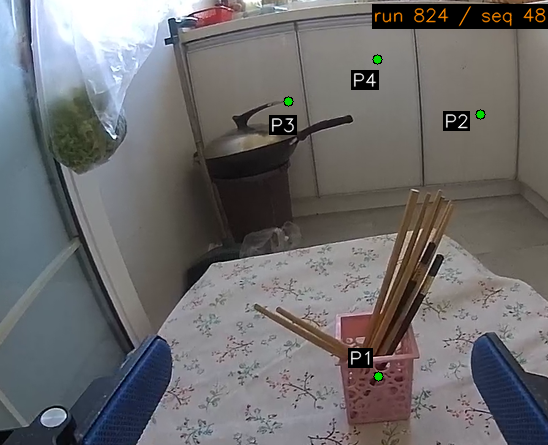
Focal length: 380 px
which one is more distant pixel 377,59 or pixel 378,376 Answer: Seen from the camera, of pixel 377,59 and pixel 378,376 the further one is pixel 377,59.
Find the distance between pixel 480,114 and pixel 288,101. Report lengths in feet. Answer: The real-world distance between pixel 480,114 and pixel 288,101 is approximately 2.3ft.
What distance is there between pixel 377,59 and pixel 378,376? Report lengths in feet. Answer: Going straight from pixel 377,59 to pixel 378,376 covers 3.7ft.
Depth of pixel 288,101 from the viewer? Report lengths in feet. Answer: Pixel 288,101 has a depth from the camera of 4.2ft.
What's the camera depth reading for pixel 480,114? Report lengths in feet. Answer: The depth of pixel 480,114 is 3.9ft.
